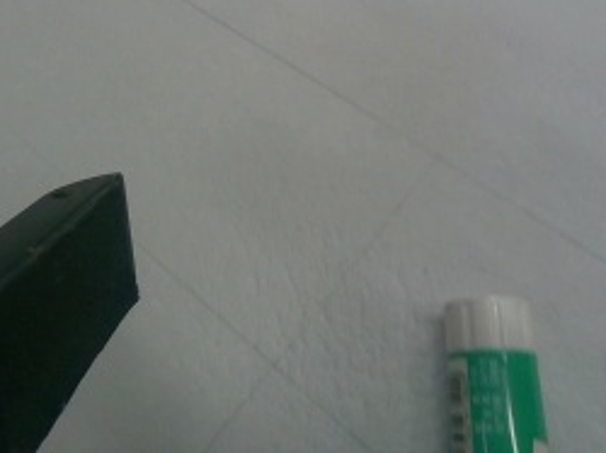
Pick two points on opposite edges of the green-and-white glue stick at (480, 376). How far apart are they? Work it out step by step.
Actual size ≈ 2.3 cm
Endpoints: (450, 378), (537, 373)
Size in the image = √((537 − 450)² + (378 − 373)²) = 87 px
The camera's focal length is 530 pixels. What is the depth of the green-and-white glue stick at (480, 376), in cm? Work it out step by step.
Depth = focal length × actual size / size in the image = 530 × 2.3 / 87 = 14.0 cm
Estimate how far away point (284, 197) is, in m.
0.19
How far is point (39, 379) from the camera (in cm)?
6.7
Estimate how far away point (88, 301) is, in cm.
7.7
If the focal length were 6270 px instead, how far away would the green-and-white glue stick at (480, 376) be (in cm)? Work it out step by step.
Depth = focal length × actual size / size in the image = 6270 × 2.3 / 87 = 165.8 cm
